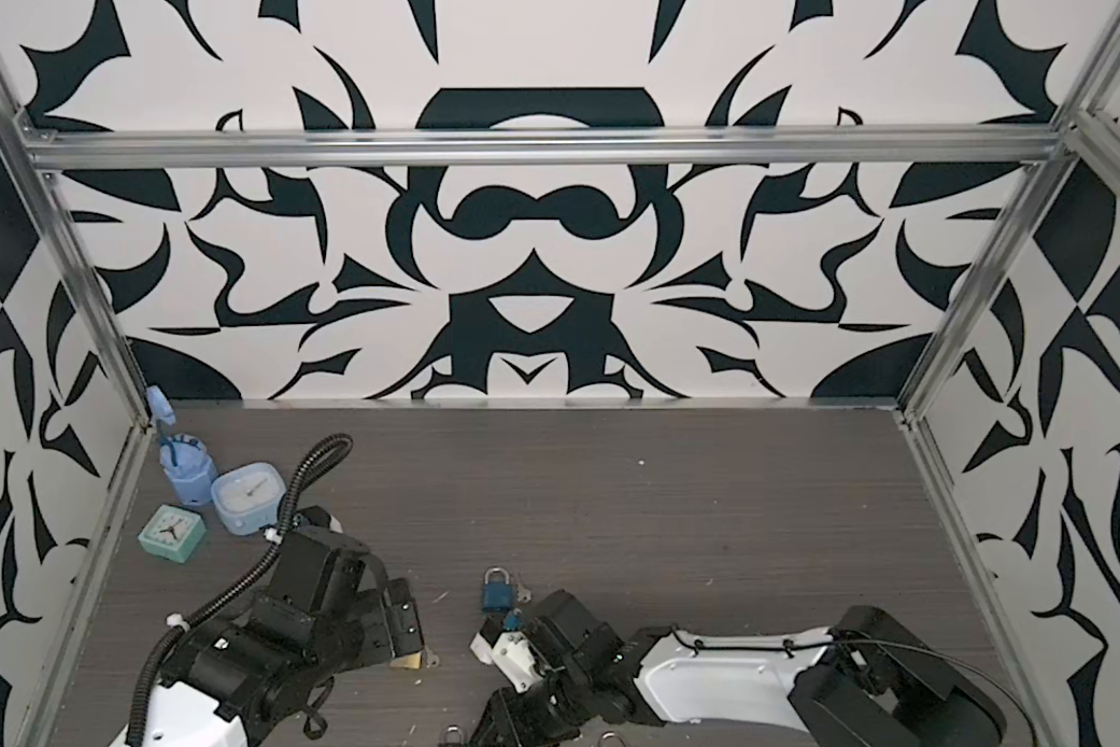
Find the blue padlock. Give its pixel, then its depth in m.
(496, 597), 1.017 m
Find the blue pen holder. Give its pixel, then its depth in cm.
(189, 466), 106.1 cm
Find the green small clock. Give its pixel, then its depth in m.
(171, 532), 1.057 m
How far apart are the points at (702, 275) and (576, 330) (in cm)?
18.9
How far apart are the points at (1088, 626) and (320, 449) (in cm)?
89.5
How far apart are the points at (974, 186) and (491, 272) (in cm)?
61.6
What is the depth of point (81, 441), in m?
1.12
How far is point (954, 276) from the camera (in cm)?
112.6
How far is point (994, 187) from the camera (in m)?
1.01
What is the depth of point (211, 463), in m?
1.10
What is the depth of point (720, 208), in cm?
104.4
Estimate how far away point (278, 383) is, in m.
1.26
